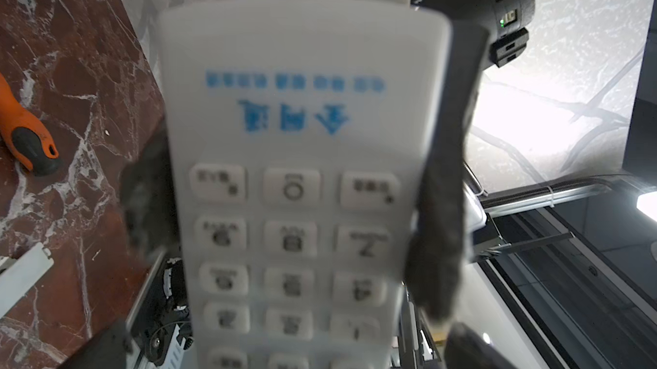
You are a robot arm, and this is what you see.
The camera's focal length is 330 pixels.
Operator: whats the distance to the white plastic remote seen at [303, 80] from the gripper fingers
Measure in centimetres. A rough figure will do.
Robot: The white plastic remote seen at [303, 80] is 7 centimetres away.
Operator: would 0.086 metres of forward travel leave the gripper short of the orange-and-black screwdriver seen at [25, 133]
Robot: yes
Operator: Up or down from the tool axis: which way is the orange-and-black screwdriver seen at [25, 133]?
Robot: For pointing at the orange-and-black screwdriver seen at [25, 133], the required vertical shift in the gripper's frame is down.
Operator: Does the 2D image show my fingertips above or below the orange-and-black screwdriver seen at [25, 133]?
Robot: In the 2D image, the fingertips are below the orange-and-black screwdriver seen at [25, 133].
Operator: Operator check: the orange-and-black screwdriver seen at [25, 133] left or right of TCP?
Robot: My answer: left.
